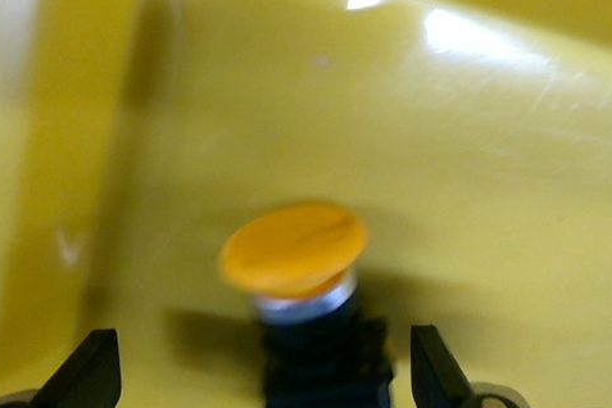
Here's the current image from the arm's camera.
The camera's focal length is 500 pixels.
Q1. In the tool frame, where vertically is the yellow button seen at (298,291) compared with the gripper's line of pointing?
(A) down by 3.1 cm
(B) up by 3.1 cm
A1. (B) up by 3.1 cm

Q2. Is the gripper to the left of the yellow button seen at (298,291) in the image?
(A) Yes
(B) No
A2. (A) Yes

